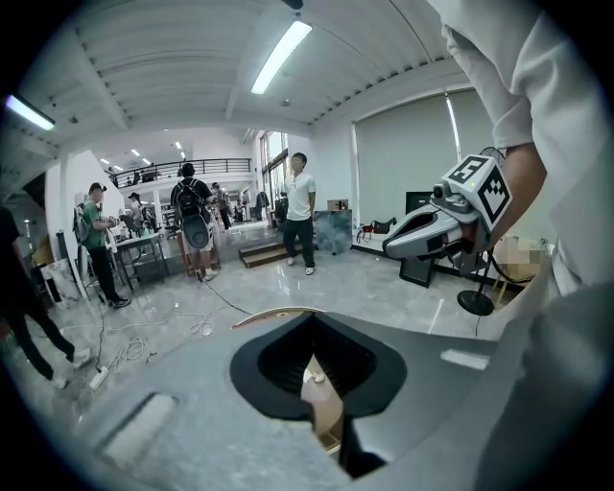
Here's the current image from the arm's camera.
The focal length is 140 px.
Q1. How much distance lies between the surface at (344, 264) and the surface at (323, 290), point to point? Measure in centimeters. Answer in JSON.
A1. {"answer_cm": 77.6}

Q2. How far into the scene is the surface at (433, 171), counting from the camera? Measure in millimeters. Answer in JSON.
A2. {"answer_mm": 1533}

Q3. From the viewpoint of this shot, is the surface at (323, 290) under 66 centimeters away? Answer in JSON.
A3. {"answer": false}

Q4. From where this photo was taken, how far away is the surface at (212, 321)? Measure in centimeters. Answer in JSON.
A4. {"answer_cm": 111.5}

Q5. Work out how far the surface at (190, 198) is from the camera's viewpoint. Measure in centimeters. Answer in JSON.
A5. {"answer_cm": 152.0}

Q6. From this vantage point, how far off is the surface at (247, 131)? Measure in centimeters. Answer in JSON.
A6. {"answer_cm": 604.3}

